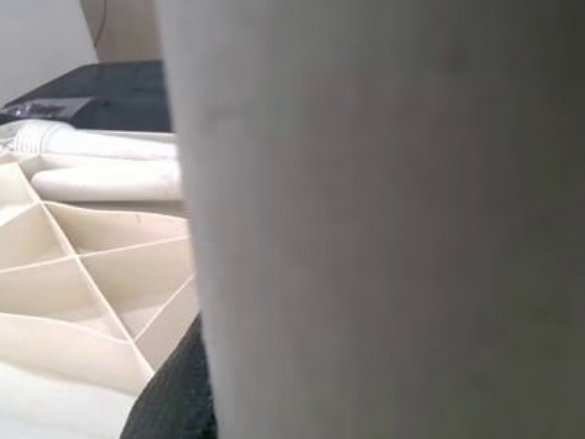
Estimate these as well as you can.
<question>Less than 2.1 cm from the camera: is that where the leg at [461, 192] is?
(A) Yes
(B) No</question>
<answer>B</answer>
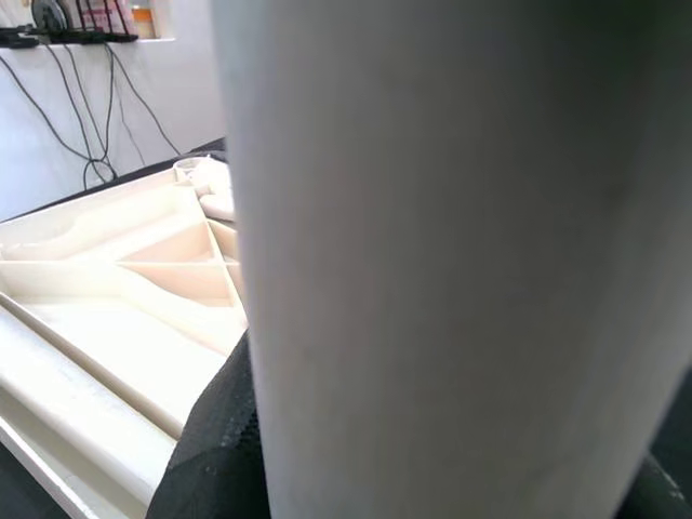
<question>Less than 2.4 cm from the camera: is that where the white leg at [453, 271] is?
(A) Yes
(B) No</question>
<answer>B</answer>
